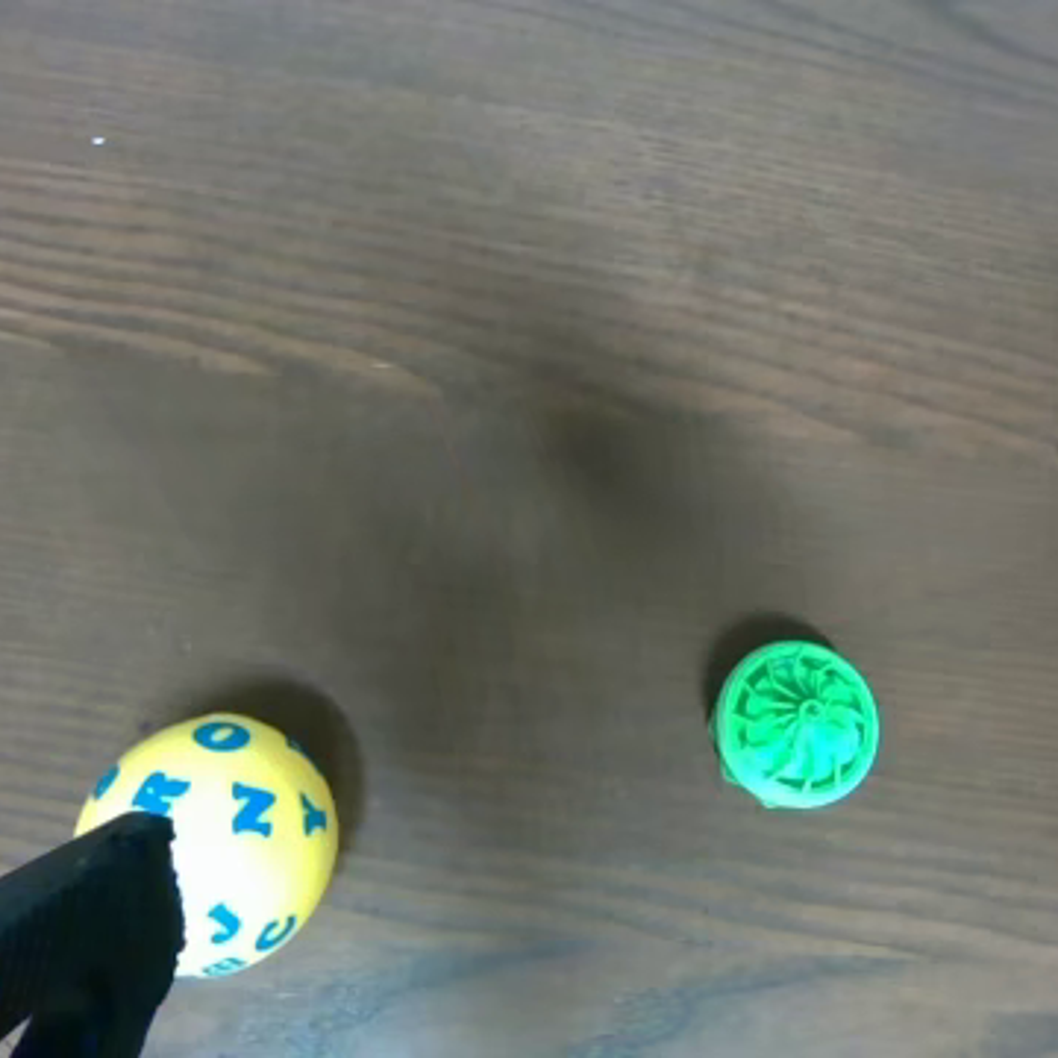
If this photo were printed on clear film and viewed from the front, would the lettered ball be on the left or right of the green round toy? Left.
A pointer held at the green round toy should indicate the lettered ball. Which way in the image does it aim horizontally, right or left? Left.
